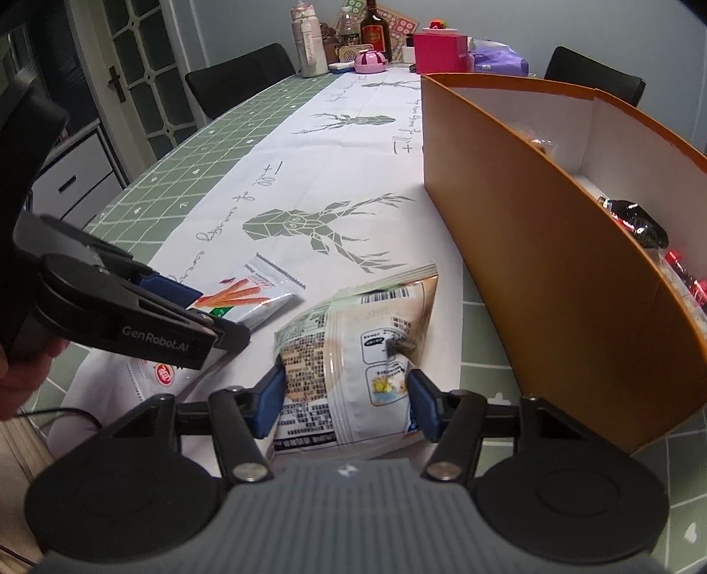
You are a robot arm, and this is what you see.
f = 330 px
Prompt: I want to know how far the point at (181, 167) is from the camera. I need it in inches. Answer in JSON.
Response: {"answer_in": 18.6}

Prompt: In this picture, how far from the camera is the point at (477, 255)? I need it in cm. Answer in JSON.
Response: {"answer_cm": 21.1}

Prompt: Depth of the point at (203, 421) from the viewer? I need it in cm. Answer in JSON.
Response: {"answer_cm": 8.3}

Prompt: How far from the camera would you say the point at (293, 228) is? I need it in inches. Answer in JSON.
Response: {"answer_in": 11.6}

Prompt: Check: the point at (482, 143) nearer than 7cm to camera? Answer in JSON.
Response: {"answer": false}

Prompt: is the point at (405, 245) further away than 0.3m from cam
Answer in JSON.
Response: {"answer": false}

